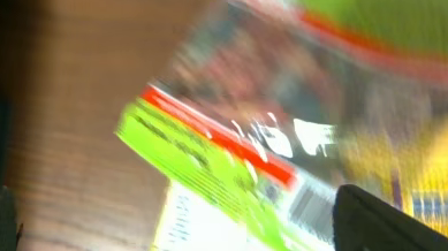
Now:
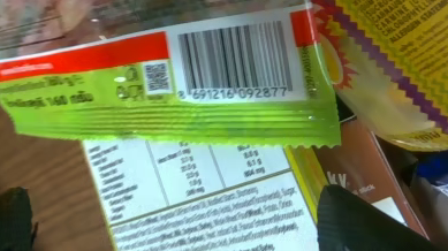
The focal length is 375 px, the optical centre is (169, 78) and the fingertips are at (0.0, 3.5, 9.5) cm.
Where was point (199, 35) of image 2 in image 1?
[318, 191]
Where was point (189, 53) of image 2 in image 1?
[302, 194]
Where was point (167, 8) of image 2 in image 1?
[309, 162]
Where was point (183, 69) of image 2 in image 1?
[291, 199]
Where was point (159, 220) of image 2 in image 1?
out of view
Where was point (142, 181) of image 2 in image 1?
[198, 236]
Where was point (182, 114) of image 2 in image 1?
[267, 220]
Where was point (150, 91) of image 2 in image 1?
[258, 193]
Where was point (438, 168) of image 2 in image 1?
out of view
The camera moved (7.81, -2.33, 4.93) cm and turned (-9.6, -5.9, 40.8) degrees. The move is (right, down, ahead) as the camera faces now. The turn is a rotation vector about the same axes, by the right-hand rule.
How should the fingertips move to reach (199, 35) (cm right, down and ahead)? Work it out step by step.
Match in image 1: (318, 191)
Lens distortion: small
Corrected for the turn = (318, 191) rotated by (9.6, 5.9, -40.8) degrees = (378, -7)
Disparity in x = 378 − 199 = 179 px
Pixels from centre = 378 − 169 = 209 px
Depth = (focal length × move right − pixels from centre × move ahead) / disparity = (375 × 7.81 − 209 × 4.93) / 179 = (2928.75 − 1030.37) / 179 = 1898.38 / 179 = 10.6 cm
Right of the camera = (x − centre x) × depth / focal length = (199 − 169) × 10.6 / 375 = 0.8 cm
Down from the camera = (y − centre y) × depth / focal length = (35 − 78) × 10.6 / 375 = -1.2 cm
From the fingertips = (right, down, depth) − fingertips = (0.8, -1.2, 10.6) − (0.0, 3.5, 9.5) = (0.8, -4.7, 1.1) cm
Is that point where the fingertips would close? no
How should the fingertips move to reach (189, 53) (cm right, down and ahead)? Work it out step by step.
Match in image 1: (302, 194)
Lens distortion: small
Corrected for the turn = (302, 194) rotated by (9.6, 5.9, -40.8) degrees = (366, 6)
Disparity in x = 366 − 189 = 177 px
Pixels from centre = 366 − 169 = 197 px
Depth = (focal length × move right − pixels from centre × move ahead) / disparity = (375 × 7.81 − 197 × 4.93) / 177 = (2928.75 − 971.21) / 177 = 1957.54 / 177 = 11.1 cm
Right of the camera = (x − centre x) × depth / focal length = (189 − 169) × 11.1 / 375 = 0.6 cm
Down from the camera = (y − centre y) × depth / focal length = (53 − 78) × 11.1 / 375 = -0.7 cm
From the fingertips = (right, down, depth) − fingertips = (0.6, -0.7, 11.1) − (0.0, 3.5, 9.5) = (0.6, -4.2, 1.6) cm
Is that point where the fingertips would close? no
